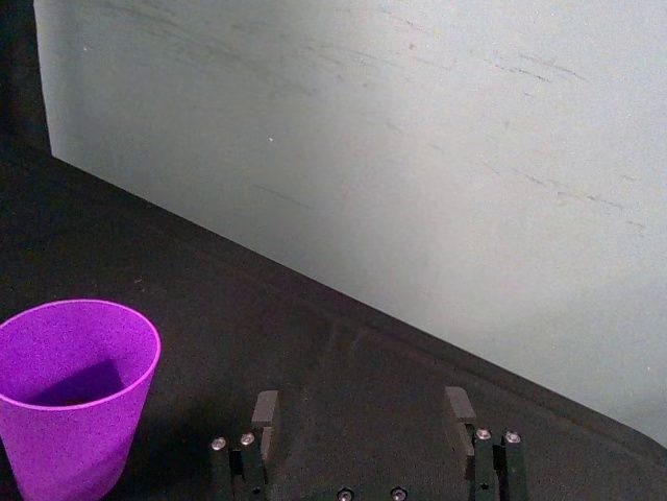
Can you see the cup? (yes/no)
Yes
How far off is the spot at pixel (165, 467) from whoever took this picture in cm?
22.9
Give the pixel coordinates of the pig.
Pig not visible
